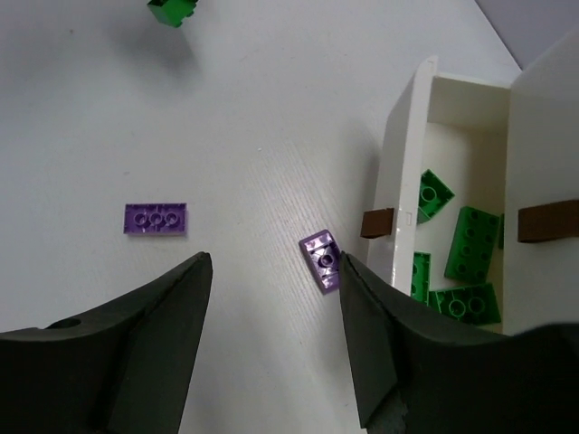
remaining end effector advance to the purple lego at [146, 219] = 0.151 meters
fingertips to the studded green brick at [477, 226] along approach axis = 0.109 meters
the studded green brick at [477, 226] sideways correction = right: 0.168 meters
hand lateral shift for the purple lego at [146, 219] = left: 0.143 meters
